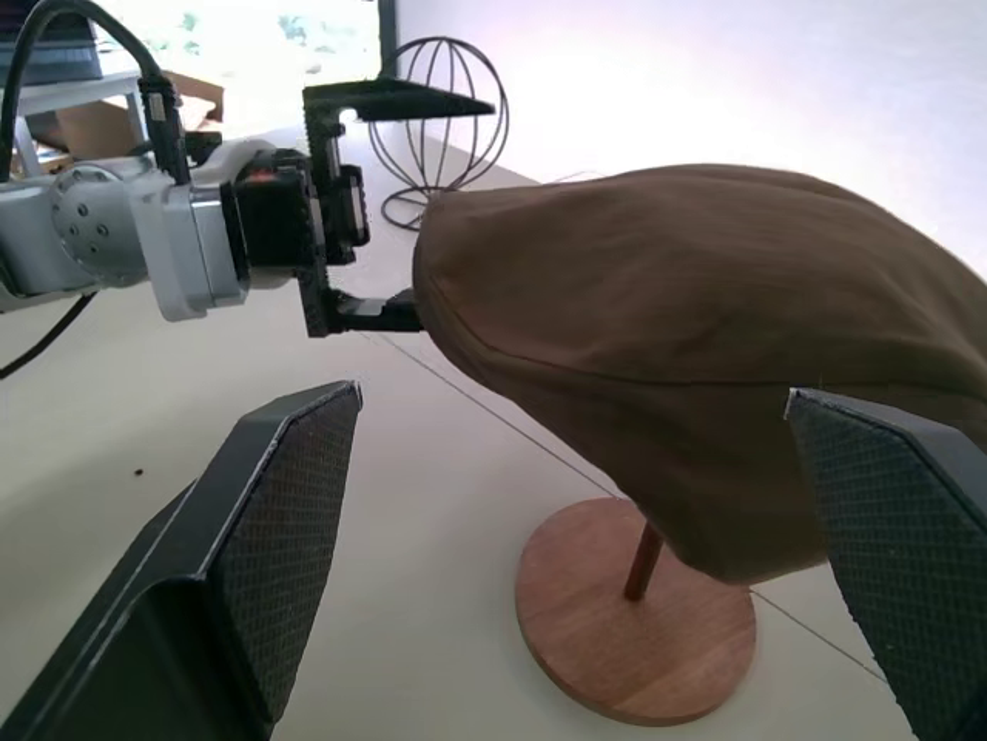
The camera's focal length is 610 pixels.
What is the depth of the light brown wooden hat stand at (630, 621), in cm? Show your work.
True size ≈ 13.3 cm
Endpoints: (527, 545), (730, 695)
Size in pixels = √((730 − 527)² + (695 − 545)²) = 252 px
Depth = focal length × true size / size in pixels = 610 × 13.3 / 252 = 32.2 cm
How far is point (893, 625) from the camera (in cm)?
7.5
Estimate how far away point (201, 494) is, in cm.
6.6
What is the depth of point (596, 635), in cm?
33.1
